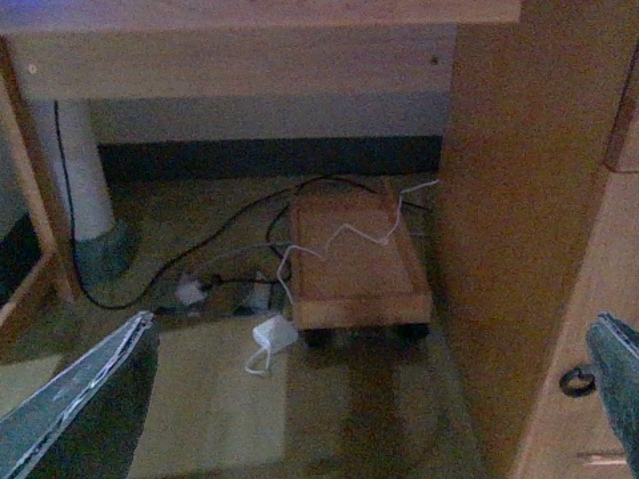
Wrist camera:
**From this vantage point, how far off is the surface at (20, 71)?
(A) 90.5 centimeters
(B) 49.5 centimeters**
A

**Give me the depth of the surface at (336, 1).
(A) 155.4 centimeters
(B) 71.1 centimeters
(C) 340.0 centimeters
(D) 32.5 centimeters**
D

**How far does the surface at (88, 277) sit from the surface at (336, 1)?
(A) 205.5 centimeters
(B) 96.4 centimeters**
B

